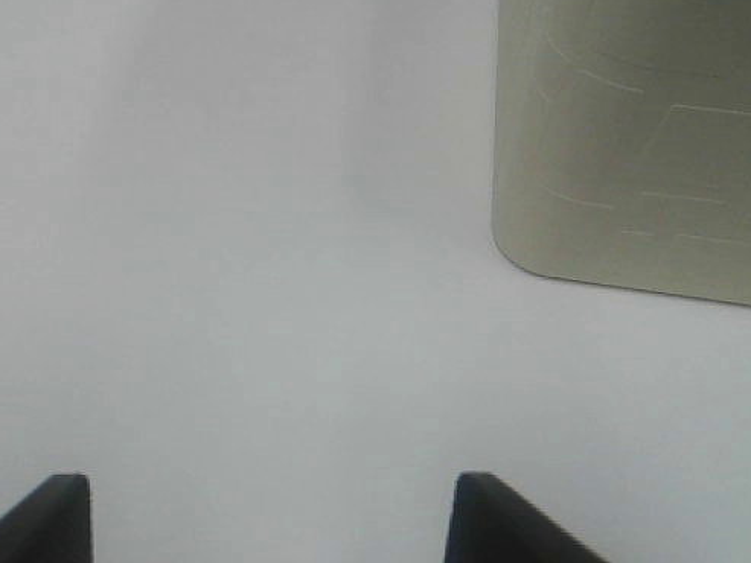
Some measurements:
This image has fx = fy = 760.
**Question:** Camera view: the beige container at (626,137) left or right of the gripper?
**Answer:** Right

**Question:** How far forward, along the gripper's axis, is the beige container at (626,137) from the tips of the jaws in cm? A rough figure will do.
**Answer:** Approximately 23 centimetres

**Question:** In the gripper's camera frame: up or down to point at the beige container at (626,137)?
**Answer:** Up

